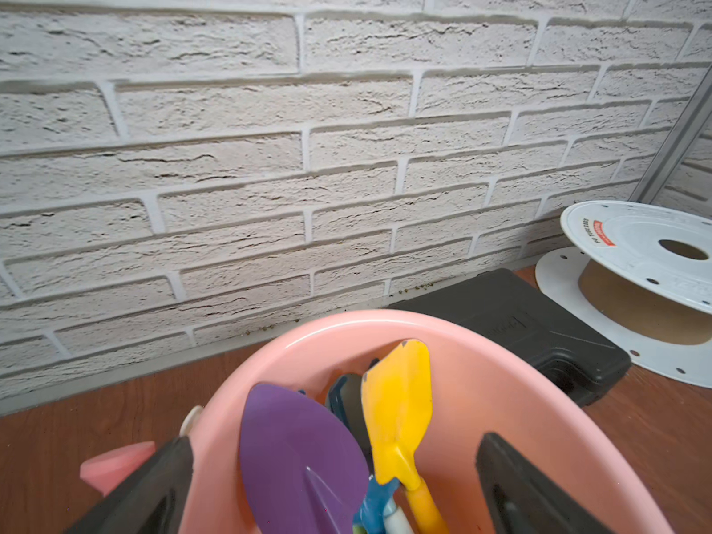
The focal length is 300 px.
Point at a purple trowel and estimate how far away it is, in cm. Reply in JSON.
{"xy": [303, 457], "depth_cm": 16.6}
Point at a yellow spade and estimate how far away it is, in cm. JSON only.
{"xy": [398, 407], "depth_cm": 18.9}
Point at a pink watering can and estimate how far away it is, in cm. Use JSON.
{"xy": [115, 465], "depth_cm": 20.5}
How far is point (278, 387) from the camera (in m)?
0.185
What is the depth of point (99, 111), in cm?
25.4
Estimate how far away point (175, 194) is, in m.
0.313
